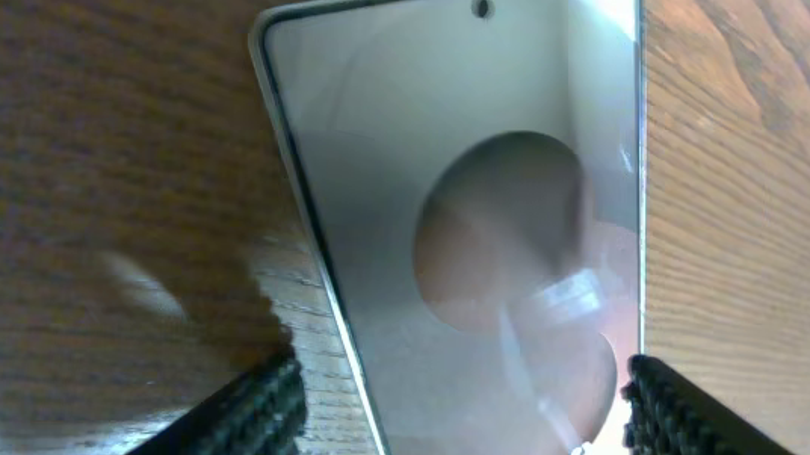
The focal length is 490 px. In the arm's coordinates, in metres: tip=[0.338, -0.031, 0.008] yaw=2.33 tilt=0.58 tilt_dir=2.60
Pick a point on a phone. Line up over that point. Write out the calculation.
Phone: pixel (452, 88)
Going straight down, the gripper lands at: (439, 350)
Offset right in the image ≈ 0.003 m
Offset up in the image ≈ 0.054 m
Image right, in the arm's axes = (cos(yaw), sin(yaw)) = (cos(2.33), sin(2.33)) = (-0.688, 0.725)
Image up, in the arm's axes = (-sin(yaw), cos(yaw)) = (-0.725, -0.688)
Move = offset right · image right + offset up · image up = 0.003 · (-0.688, 0.725) + 0.054 · (-0.725, -0.688) = (-0.041, -0.035) m
Target = tip + move = (0.338, -0.031) + (-0.041, -0.035) = (0.297, -0.066) m
Length of the move = √((-0.041)² + (-0.035)²) = 0.054 m
Lined up before the move (within 0.02 m)? 0.054 ≥ 0.02, so no
